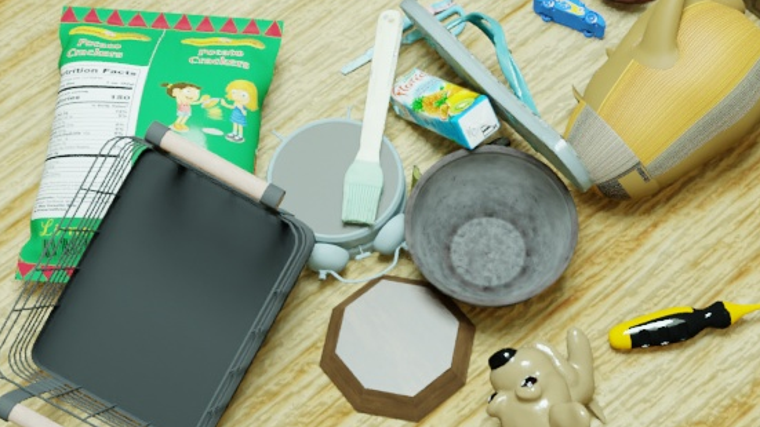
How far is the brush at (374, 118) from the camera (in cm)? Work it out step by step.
Opposite edges: (389, 9), (357, 225)
True span across the view: about 19.1 cm
Span in pixels = sqrt((389 - 357)^2 + (225 - 9)^2) = 218 px
Focal length: about 1270 px
Depth = focal length * true span / span in pixels = 1270 * 19.1 / 218 = 111.3 cm
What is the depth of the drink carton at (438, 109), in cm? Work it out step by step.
Opposite edges: (395, 83), (497, 132)
True span across the view: about 10.0 cm
Span in pixels = sqrt((497 - 395)^2 + (132 - 83)^2) = 113 px
Depth = focal length * true span / span in pixels = 1270 * 10.0 / 113 = 112.4 cm
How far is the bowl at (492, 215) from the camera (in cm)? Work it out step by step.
Opposite edges: (404, 225), (579, 225)
True span across the view: about 14.9 cm
Span in pixels = 579 - 404 = 175 px
Depth = focal length * true span / span in pixels = 1270 * 14.9 / 175 = 108.1 cm
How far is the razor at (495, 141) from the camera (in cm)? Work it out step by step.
Opposite edges: (408, 179), (508, 135)
True span across the view: about 9.7 cm
Span in pixels = sqrt((508 - 408)^2 + (179 - 135)^2) = 109 px
Depth = focal length * true span / span in pixels = 1270 * 9.7 / 109 = 113.0 cm
